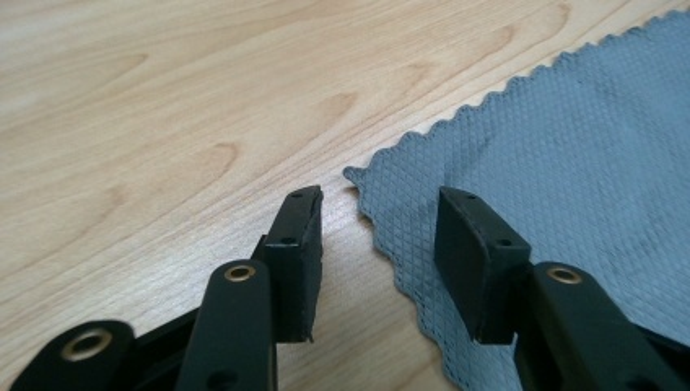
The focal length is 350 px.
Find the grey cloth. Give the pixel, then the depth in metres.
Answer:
[570, 188], 0.125 metres

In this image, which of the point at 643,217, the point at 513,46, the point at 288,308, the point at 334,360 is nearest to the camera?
the point at 288,308

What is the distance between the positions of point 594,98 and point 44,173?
0.214m

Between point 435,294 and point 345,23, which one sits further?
point 345,23

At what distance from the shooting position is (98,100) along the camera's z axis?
0.463 feet

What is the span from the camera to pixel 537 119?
0.138 m

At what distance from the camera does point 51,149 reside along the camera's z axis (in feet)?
0.429

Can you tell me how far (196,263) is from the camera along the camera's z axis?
4.43 inches

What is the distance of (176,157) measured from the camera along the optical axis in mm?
130

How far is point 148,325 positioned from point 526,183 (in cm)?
13.2

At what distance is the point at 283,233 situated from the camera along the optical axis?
7.5 centimetres

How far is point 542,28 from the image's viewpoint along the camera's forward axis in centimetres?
16.2

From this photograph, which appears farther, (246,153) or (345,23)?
(345,23)

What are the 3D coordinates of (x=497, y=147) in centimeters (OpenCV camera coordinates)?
(5.7, -1.8, 13.3)

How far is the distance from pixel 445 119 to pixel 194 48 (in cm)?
11.2

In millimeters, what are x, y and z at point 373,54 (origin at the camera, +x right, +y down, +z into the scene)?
(12, -61, 153)

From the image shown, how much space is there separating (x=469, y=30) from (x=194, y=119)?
12.7 cm

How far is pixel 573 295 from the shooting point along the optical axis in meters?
0.061
